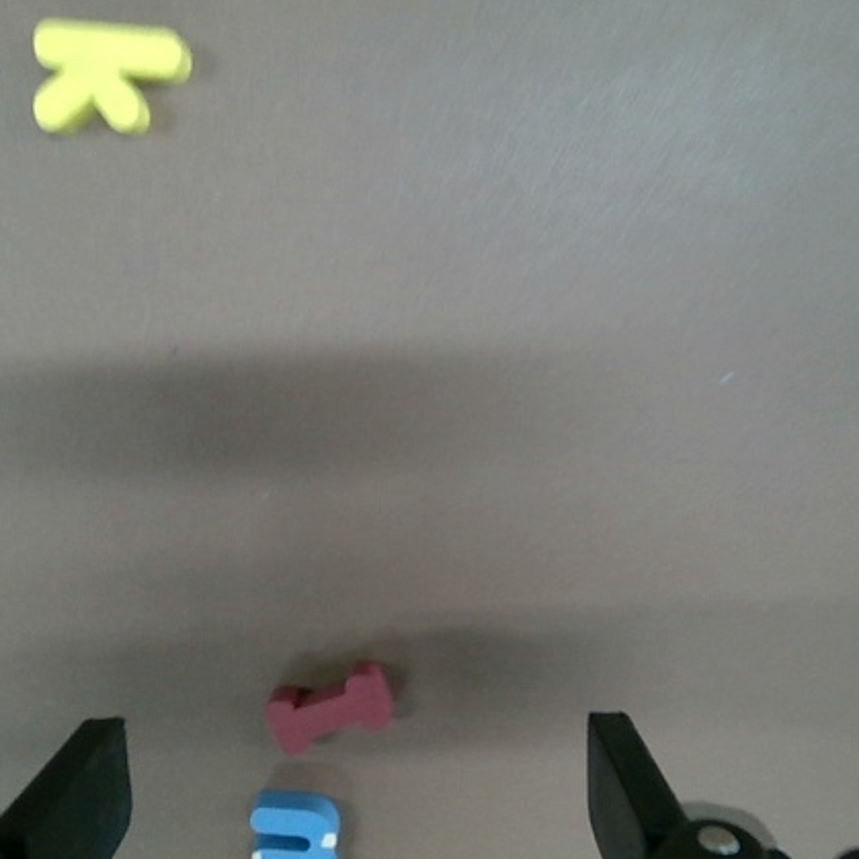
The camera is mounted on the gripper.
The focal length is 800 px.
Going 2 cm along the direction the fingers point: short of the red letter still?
yes
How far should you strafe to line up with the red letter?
left 1.0 cm
